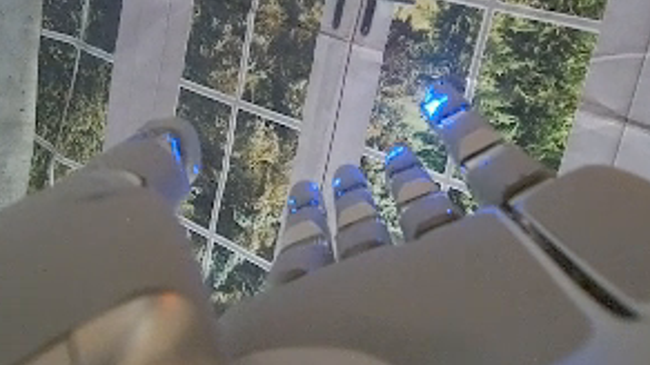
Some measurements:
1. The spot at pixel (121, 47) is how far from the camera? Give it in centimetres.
About 84.0 cm from the camera.
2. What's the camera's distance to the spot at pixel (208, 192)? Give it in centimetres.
Looks like 78.3 cm.
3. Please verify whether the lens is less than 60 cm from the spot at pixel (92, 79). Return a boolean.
False
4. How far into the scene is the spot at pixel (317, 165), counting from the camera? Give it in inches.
Maybe 26.8 in.
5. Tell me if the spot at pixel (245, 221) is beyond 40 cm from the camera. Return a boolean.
True
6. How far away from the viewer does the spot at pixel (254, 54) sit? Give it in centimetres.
Roughly 71.0 cm from the viewpoint.
